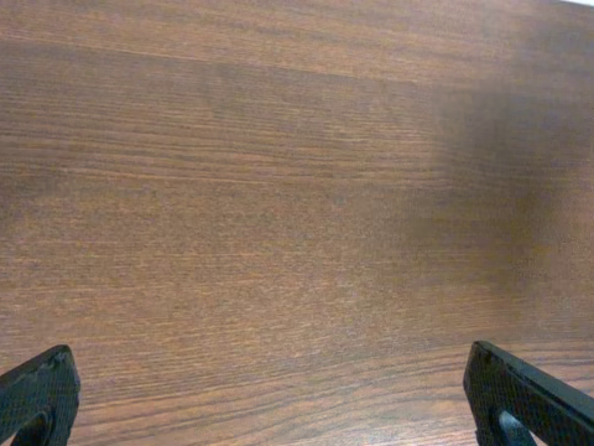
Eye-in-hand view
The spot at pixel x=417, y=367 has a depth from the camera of 28.2 cm.
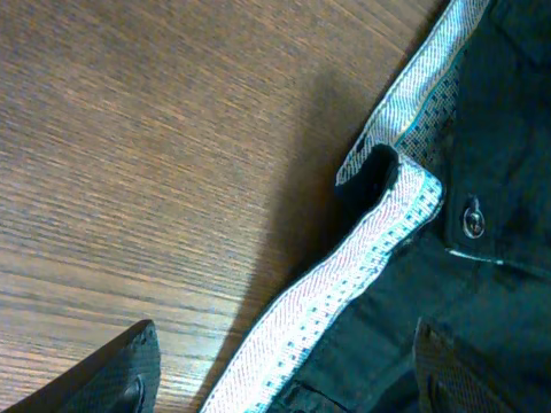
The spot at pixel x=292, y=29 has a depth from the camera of 16.2 cm.
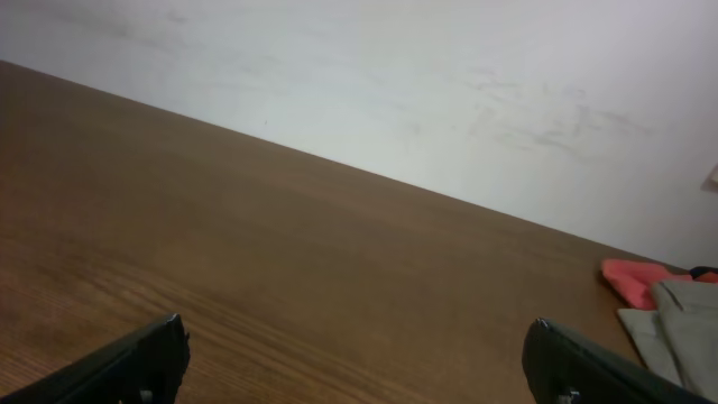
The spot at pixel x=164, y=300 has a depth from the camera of 31.4 cm.
